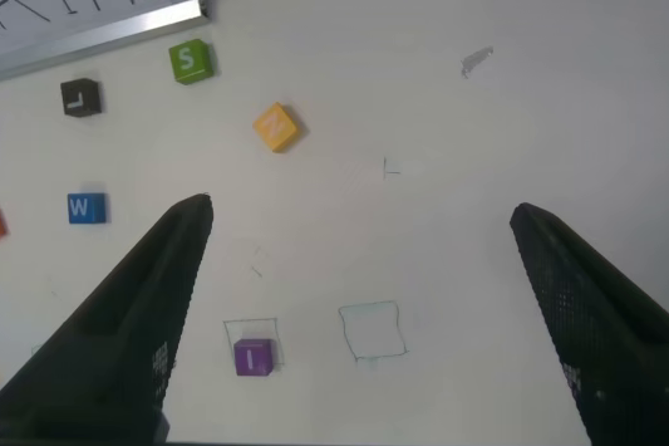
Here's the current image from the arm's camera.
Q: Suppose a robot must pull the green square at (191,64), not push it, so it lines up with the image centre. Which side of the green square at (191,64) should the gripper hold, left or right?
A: right
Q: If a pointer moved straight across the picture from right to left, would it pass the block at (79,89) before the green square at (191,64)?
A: no
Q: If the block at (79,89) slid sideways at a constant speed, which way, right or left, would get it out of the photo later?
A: right
